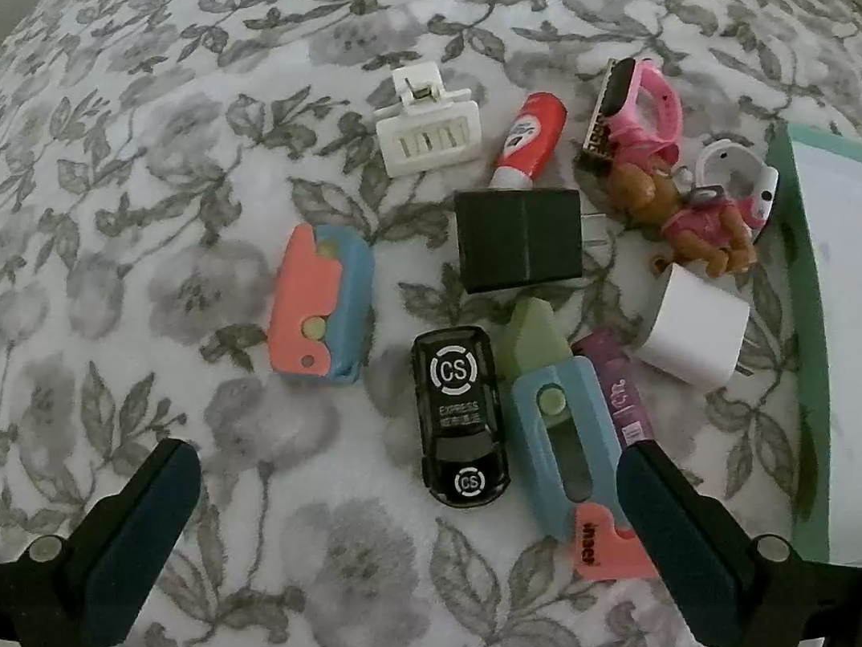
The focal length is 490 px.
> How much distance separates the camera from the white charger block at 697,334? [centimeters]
about 17.7 centimeters
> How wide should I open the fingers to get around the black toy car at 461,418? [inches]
about 1.2 inches
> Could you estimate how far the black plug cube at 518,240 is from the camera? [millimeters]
about 197 millimeters
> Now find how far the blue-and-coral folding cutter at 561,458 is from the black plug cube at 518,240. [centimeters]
about 8.9 centimeters
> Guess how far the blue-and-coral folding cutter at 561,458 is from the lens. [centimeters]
about 17.9 centimeters
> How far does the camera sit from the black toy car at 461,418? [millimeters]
about 179 millimeters
